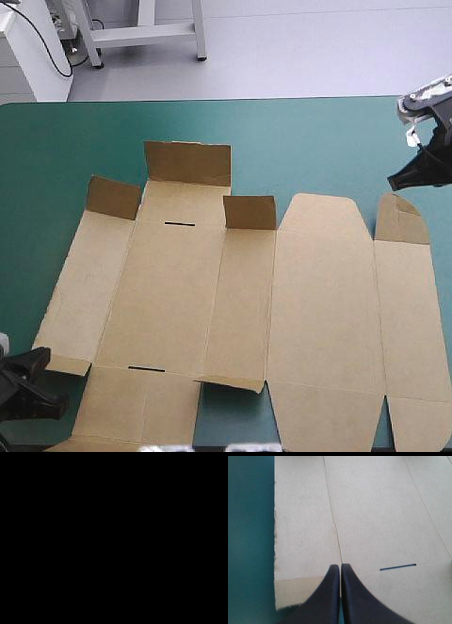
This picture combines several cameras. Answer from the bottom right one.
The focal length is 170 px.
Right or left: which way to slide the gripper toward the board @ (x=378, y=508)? Right, I think.
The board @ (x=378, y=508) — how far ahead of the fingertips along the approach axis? 21.2 cm from the fingertips.
